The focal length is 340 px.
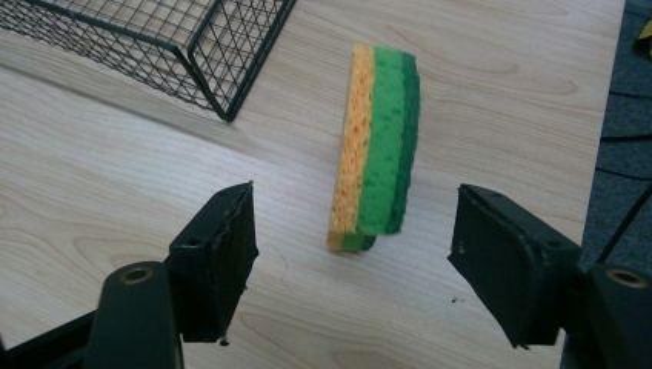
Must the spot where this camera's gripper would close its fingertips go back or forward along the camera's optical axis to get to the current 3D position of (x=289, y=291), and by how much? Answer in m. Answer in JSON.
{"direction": "forward", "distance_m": 0.087}

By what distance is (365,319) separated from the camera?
0.635 ft

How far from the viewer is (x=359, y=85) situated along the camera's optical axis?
126mm

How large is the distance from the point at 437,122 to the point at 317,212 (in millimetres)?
102

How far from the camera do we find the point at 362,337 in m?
0.191

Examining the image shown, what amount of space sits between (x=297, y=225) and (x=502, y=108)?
16.1 cm

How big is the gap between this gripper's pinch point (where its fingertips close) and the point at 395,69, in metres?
0.056

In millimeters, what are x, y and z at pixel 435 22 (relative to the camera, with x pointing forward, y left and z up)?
(251, -83, 122)

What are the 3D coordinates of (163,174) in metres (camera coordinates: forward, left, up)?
(0.222, 0.108, 0.006)

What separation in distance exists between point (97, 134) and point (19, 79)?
8.2 cm

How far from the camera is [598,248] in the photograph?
2.518 feet

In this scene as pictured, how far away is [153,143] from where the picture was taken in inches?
8.98

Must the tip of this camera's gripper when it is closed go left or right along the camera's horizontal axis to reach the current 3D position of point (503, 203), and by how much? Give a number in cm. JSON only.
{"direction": "right", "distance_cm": 3.7}

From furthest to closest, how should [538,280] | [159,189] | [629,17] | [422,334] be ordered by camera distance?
1. [629,17]
2. [159,189]
3. [422,334]
4. [538,280]

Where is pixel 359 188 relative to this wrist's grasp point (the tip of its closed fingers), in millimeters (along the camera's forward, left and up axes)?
(4, -3, 5)

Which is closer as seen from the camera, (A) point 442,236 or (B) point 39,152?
(A) point 442,236

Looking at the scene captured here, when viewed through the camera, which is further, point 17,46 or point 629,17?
point 629,17

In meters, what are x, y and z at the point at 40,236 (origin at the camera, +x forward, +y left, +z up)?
(0.213, 0.182, -0.033)

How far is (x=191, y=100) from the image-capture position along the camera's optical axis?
236mm

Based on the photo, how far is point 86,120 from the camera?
0.770 feet

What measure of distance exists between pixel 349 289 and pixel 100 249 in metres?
0.158

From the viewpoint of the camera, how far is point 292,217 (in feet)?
0.693

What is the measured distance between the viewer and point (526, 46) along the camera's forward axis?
24.3 cm

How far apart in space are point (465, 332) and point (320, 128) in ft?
0.503

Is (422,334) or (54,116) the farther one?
(54,116)

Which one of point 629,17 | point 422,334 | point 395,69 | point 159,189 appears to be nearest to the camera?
point 395,69

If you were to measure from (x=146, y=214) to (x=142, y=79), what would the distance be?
10.1cm
